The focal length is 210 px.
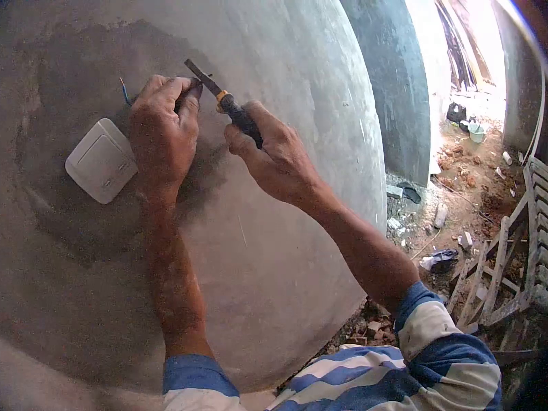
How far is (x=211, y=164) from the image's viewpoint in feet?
0.91

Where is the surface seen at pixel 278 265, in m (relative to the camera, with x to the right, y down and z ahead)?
(0.012, 0.134, 0.457)

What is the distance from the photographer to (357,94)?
43.1 cm

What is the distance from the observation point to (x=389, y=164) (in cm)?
185.3

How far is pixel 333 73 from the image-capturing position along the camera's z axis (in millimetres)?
362

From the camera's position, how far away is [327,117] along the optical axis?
392mm

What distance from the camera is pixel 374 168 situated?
598 mm

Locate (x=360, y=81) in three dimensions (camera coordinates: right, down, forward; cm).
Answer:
(22.2, -30.3, 42.6)

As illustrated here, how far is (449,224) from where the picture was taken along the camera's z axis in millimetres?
1325

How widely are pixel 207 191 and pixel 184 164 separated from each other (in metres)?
0.10

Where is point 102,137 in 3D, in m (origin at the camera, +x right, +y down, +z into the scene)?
(-0.179, -0.075, 0.159)

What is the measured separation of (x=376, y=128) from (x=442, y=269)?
1329 mm

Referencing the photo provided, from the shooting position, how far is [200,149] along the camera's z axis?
25.7cm

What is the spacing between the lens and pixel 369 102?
473mm

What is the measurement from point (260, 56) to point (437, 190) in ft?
6.63
